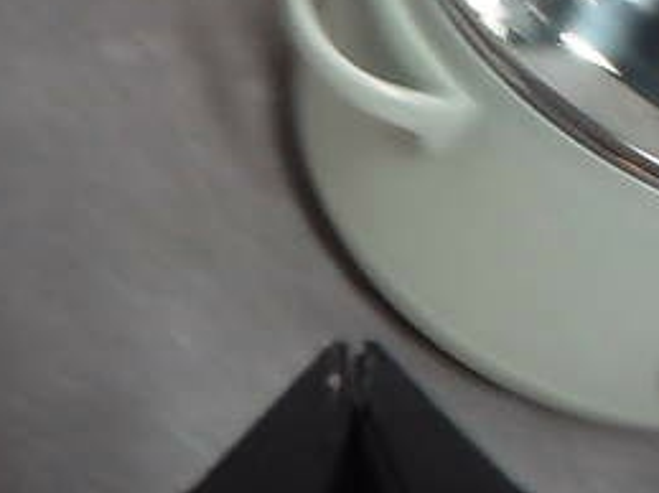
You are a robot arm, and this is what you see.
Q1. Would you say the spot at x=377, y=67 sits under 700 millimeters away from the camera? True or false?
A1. True.

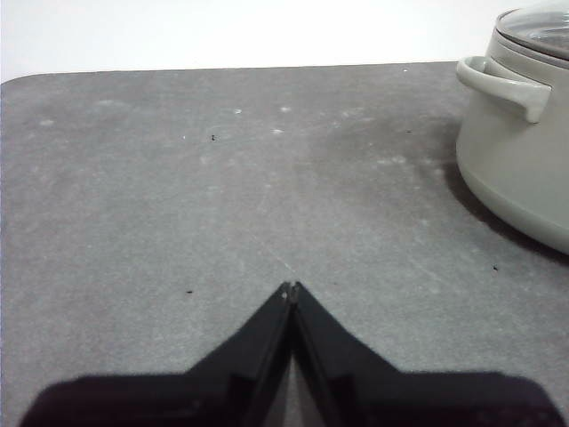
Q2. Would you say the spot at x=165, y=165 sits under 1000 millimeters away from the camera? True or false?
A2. True.

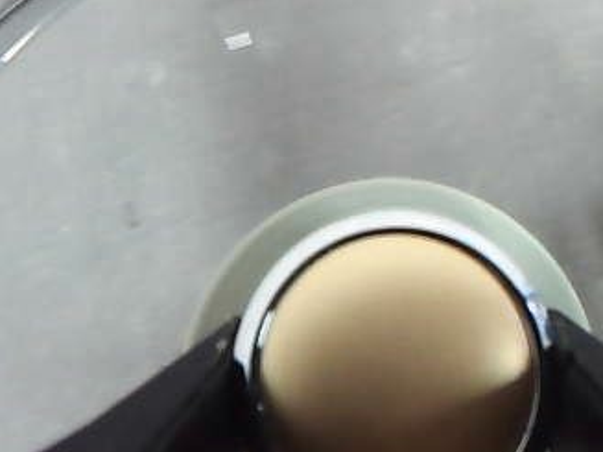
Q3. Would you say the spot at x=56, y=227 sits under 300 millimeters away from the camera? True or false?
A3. False.

